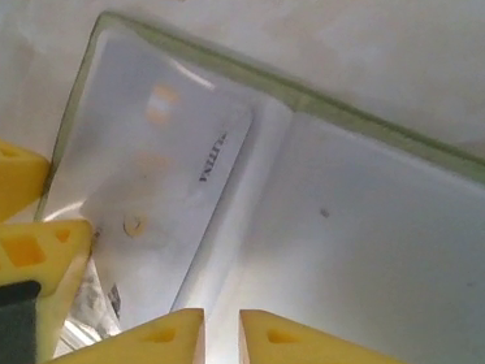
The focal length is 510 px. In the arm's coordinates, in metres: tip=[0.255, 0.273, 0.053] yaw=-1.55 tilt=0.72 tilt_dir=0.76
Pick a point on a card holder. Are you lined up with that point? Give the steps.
Card holder: at (415, 255)
Where the gripper would land if lowered straight down: (307, 290)
Error right in the image ≈ 0.026 m
Error up in the image ≈ 0.010 m
Image right, in the arm's axes = (cos(yaw), sin(yaw)) = (cos(-1.55), sin(-1.55)) = (0.021, -1.000)
Image up, in the arm's axes = (-sin(yaw), cos(yaw)) = (1.000, 0.021)
Move = error right * image right + error up * image up = 0.026 * (0.021, -1.000) + 0.010 * (1.000, 0.021) = (0.011, -0.026) m
New position = tip + move = (0.255, 0.273) + (0.011, -0.026) = (0.266, 0.247) m
Distance to move = sqrt(0.011^2 + (-0.026)^2) = 0.028 m
Lined up (within 0.02 m)? 0.028 >= 0.02, so no
